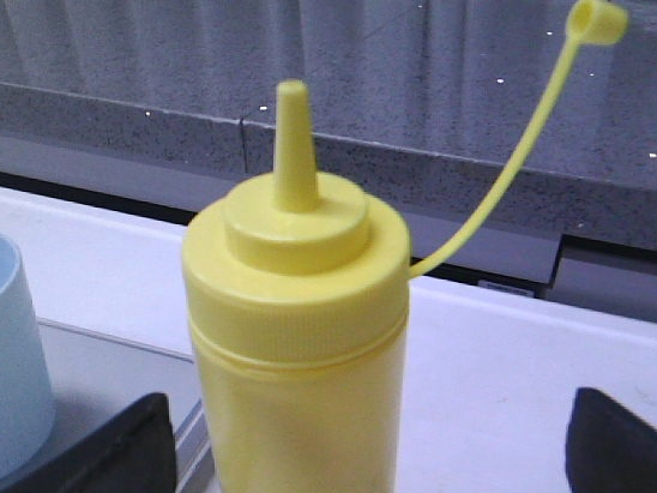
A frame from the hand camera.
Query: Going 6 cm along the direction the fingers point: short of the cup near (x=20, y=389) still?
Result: yes
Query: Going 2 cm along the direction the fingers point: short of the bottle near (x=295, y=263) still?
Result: yes
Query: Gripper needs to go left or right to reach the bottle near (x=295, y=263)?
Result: Left.
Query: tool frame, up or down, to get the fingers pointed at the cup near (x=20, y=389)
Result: Move down.
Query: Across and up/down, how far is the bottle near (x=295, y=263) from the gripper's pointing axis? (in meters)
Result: Move 0.021 m left and 0.025 m up.
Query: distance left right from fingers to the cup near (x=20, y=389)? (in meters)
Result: Roughly 0.137 m left.
